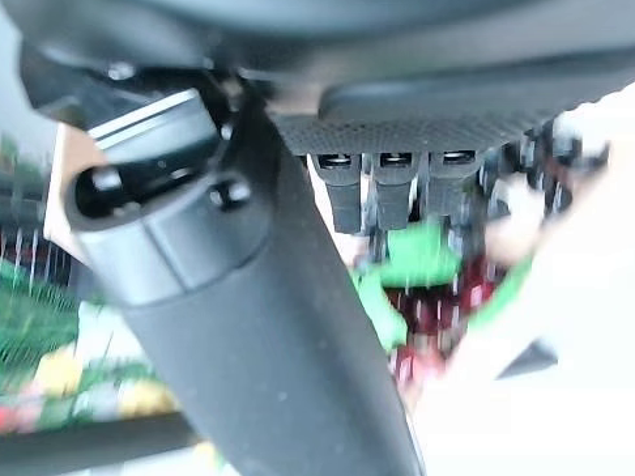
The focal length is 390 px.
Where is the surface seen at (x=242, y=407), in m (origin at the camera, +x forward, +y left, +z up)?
(0.063, 0.012, -0.028)

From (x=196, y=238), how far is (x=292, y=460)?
0.049m

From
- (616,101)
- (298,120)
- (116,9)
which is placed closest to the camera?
(116,9)

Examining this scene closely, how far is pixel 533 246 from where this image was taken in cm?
23.3

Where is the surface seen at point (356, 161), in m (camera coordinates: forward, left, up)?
(0.127, -0.012, 0.024)

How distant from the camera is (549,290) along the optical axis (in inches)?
8.77

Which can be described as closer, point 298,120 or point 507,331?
point 298,120

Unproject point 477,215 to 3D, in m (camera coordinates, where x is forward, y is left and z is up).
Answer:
(0.232, -0.095, 0.014)

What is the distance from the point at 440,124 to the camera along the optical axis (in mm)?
72

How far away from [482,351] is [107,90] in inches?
9.84

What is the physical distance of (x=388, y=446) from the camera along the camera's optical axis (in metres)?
0.078

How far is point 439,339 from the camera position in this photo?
0.255 metres

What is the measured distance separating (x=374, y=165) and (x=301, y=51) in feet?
0.284

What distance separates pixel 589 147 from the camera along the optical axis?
0.715 feet

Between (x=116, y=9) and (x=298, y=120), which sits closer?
(x=116, y=9)

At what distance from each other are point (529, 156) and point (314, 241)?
207 millimetres

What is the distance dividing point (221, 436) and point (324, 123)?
58 mm

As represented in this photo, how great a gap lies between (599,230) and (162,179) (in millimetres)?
235

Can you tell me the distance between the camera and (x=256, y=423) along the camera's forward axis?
0.065 m

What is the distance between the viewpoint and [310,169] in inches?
6.52

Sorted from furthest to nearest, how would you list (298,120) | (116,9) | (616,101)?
(616,101) > (298,120) > (116,9)

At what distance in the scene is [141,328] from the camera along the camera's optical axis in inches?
2.18

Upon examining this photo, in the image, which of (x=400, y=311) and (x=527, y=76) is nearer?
(x=527, y=76)
